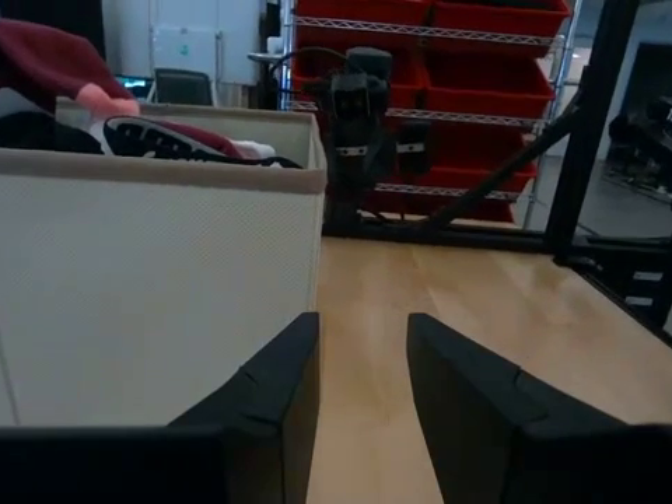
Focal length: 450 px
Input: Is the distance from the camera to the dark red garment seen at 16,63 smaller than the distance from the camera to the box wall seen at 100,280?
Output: no
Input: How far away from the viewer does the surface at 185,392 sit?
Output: 21.5 cm
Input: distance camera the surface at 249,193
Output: 18.2 cm
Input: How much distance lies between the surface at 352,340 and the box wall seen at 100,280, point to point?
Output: 28.6 cm
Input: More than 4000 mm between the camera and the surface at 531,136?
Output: no
